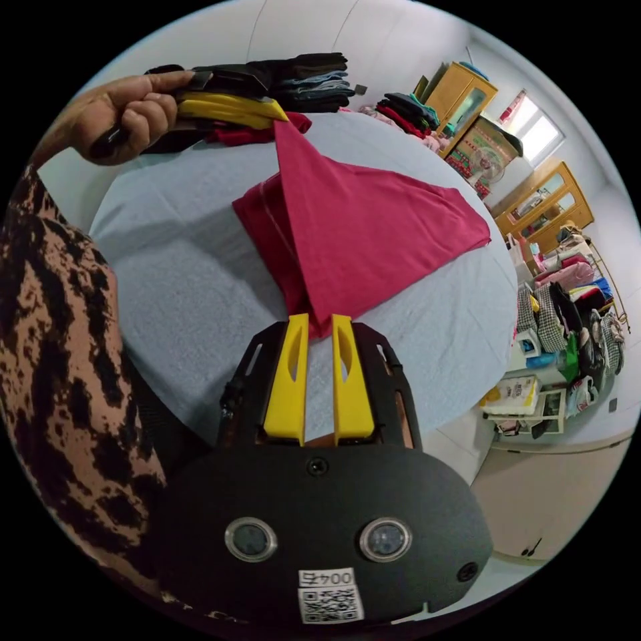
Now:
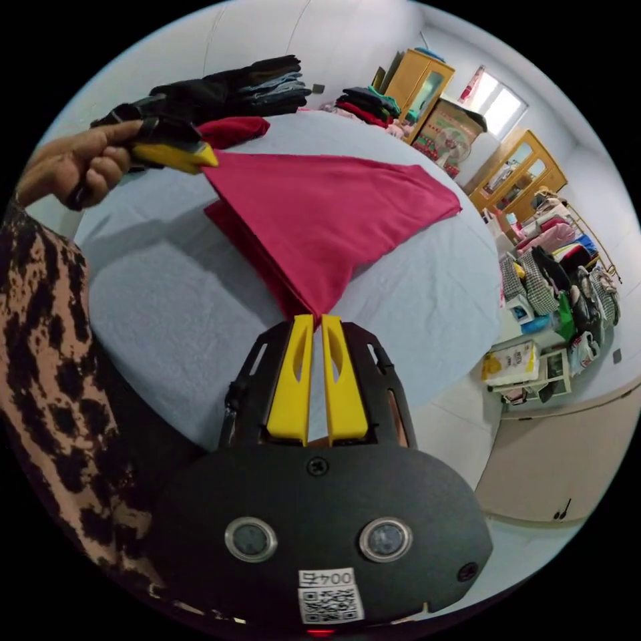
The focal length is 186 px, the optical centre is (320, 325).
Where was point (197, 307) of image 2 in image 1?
[225, 318]
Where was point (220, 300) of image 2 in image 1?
[249, 314]
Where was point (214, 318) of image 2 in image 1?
[242, 332]
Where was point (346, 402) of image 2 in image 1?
moved
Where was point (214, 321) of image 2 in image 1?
[241, 335]
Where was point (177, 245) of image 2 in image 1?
[208, 245]
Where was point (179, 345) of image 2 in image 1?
[204, 354]
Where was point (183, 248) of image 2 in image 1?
[213, 250]
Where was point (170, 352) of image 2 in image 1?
[194, 359]
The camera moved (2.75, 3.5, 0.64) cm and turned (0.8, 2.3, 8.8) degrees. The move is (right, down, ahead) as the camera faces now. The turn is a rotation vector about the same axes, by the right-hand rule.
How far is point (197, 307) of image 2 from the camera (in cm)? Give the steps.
Match in image 1: (225, 318)
Lens distortion: too large to triangulate
Estimated depth ≈ 20.2 cm
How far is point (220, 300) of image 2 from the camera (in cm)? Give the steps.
Match in image 1: (249, 314)
Lens distortion: too large to triangulate
Estimated depth ≈ 21.2 cm
